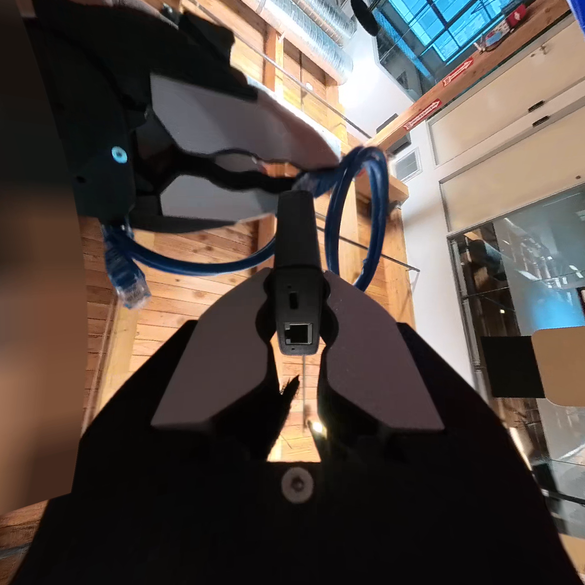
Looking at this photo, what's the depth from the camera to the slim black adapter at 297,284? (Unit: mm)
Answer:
99mm.
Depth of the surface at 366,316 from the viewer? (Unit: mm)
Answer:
97mm.
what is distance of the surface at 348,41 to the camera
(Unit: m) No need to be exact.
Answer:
4.70m.
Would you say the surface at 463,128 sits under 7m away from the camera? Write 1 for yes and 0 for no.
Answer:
1
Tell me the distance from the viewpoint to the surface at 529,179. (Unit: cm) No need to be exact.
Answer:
340cm.
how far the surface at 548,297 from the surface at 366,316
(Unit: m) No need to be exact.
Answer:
4.10m.
